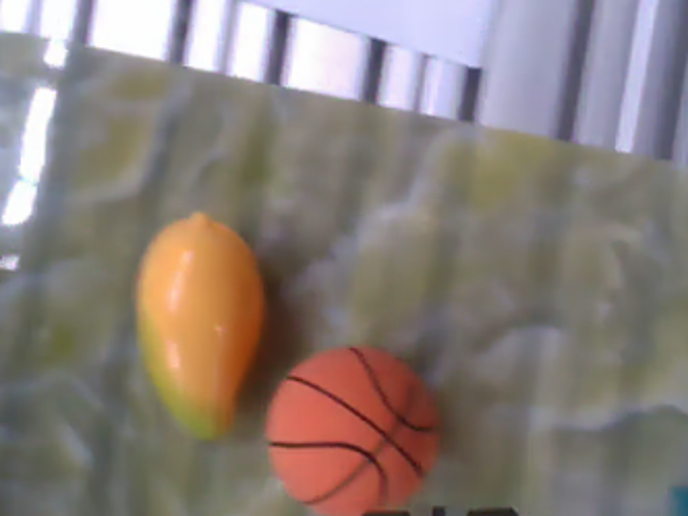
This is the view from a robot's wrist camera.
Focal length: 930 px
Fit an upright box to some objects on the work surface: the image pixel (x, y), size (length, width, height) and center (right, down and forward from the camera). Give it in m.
- yellow toy mango: [199, 289], [0.081, 0.045, 0.032], [-0.050, 0.027, 0.365] m

